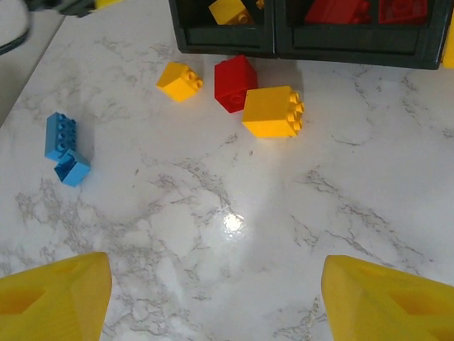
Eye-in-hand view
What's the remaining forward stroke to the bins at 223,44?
The approach depth from the fingertips to the bins at 223,44 is about 10.3 in.
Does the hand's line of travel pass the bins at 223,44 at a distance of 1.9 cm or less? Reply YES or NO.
NO
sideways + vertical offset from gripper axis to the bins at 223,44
In the gripper frame, pointing the fingers straight at the bins at 223,44 calls for a shift of 0.2 in to the right and 1.2 in up.
